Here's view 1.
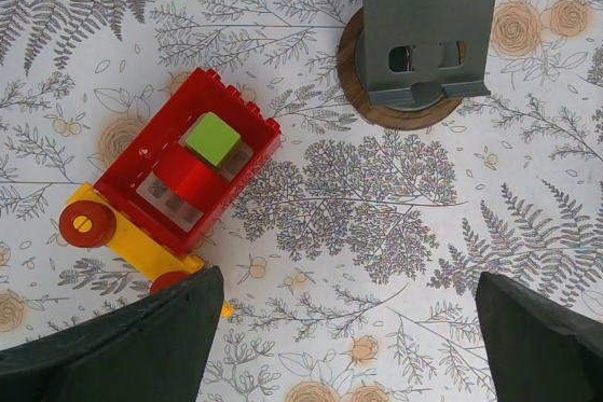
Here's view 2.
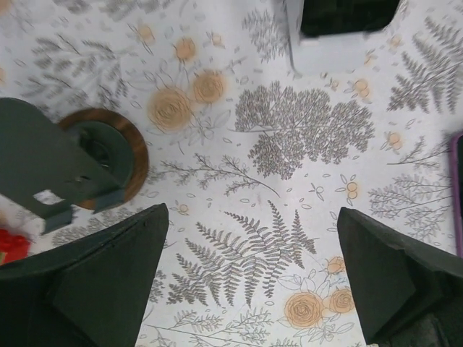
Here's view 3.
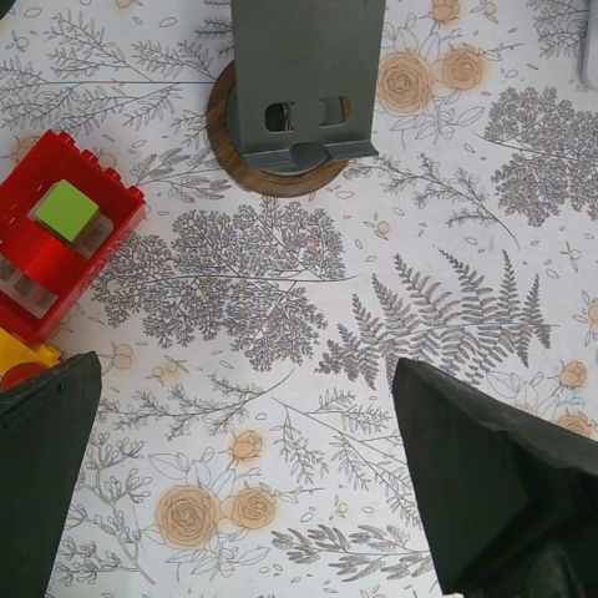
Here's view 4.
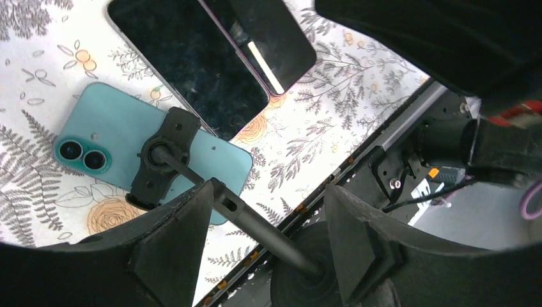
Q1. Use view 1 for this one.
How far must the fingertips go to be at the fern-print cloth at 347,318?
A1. About 182 mm from the fern-print cloth at 347,318.

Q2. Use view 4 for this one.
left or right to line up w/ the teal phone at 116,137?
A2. The answer is left.

